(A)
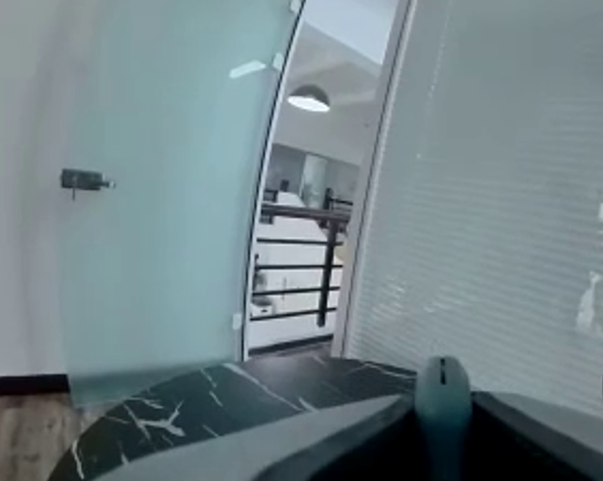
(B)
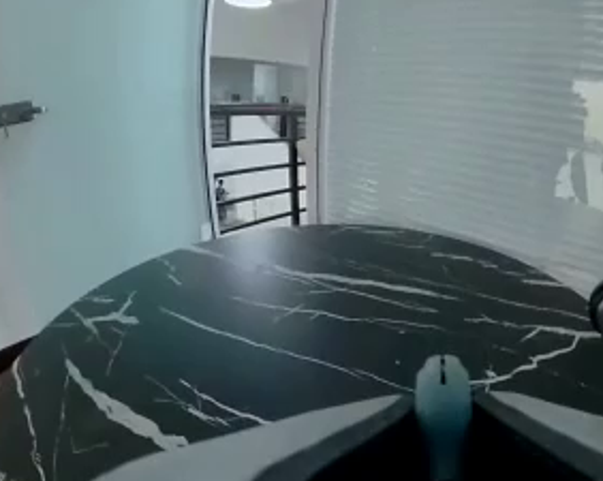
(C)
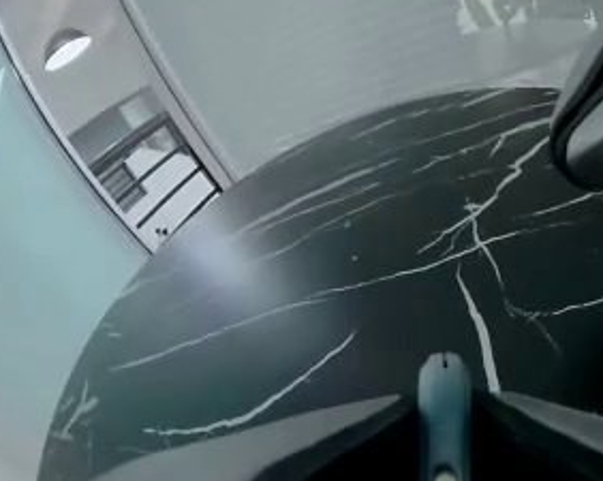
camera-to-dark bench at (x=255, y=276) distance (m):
0.35
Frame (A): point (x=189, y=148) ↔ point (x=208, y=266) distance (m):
0.60
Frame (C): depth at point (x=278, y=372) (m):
0.23
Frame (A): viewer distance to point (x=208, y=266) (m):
1.83
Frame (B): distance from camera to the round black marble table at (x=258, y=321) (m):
0.44
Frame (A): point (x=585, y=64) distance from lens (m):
0.45
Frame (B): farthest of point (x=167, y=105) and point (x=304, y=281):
point (x=167, y=105)
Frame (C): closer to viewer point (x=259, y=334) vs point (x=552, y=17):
point (x=259, y=334)
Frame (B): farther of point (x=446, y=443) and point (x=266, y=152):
point (x=266, y=152)
